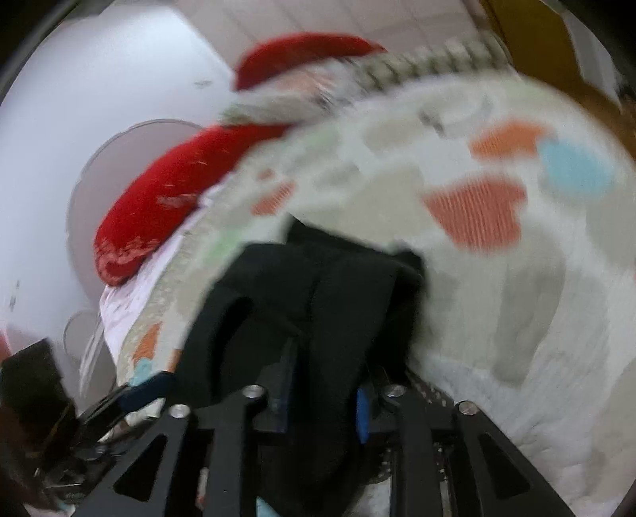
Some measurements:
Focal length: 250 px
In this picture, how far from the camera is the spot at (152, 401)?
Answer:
15 cm
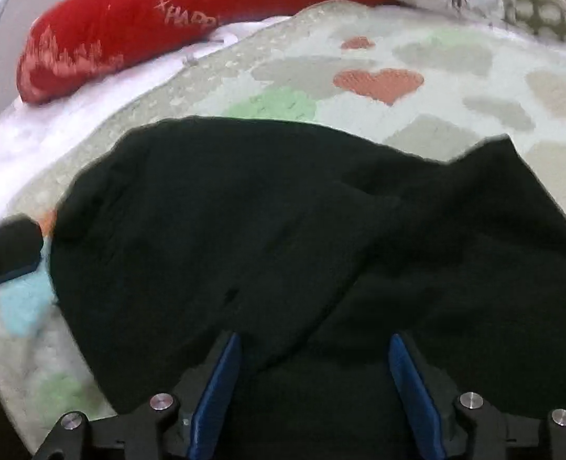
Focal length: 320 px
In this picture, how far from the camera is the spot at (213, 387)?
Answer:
8 cm
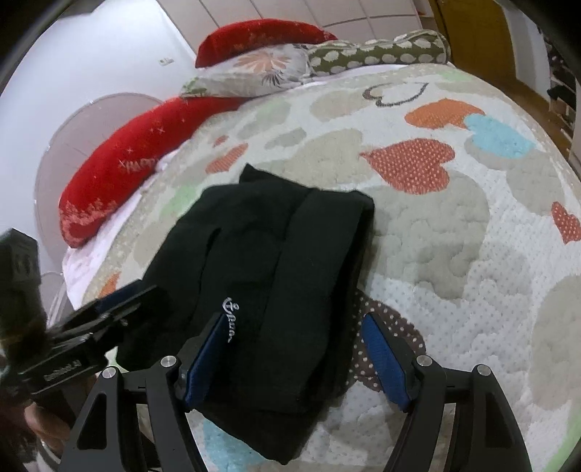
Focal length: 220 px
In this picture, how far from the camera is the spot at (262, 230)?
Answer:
14 cm
